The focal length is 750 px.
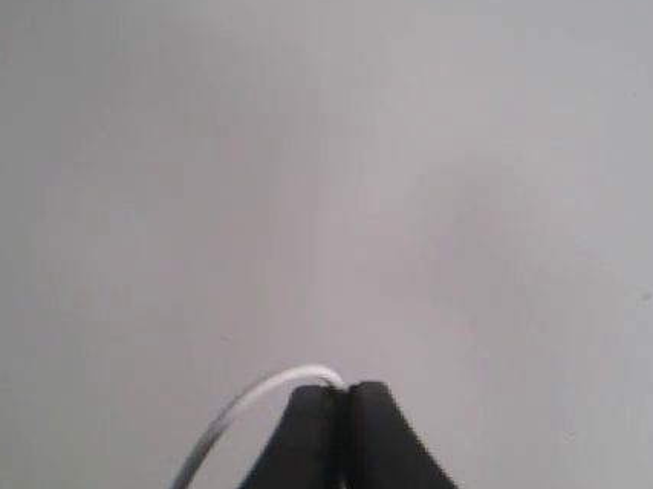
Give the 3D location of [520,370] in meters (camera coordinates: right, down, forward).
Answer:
(0.139, 0.090, 0.543)

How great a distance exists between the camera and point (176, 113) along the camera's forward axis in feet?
2.162

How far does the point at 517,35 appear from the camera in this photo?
20.09 inches

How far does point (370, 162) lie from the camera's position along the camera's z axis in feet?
1.891

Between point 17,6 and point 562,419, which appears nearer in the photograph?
point 562,419

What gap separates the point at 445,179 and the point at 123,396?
15.46 inches

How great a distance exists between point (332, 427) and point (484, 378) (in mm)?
474

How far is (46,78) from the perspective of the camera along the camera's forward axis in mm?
726

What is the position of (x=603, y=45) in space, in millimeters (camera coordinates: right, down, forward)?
(179, -129, 487)

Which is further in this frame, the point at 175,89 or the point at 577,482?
the point at 175,89

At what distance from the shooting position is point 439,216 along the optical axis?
21.89 inches

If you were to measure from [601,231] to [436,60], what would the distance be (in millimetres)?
166

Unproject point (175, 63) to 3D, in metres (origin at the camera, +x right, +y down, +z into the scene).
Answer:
(-0.131, -0.157, 0.652)

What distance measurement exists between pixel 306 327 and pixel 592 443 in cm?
23.4

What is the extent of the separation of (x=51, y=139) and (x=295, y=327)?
31.5 centimetres

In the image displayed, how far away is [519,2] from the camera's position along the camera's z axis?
0.506 meters

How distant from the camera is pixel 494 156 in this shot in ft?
1.741

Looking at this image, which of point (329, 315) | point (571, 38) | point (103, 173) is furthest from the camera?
point (103, 173)

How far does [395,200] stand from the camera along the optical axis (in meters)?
0.572

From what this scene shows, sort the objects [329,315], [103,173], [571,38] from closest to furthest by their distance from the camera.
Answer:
[571,38], [329,315], [103,173]

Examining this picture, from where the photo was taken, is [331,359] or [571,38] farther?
[331,359]

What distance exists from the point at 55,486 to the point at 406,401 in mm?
423

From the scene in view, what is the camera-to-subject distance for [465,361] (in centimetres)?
56.1
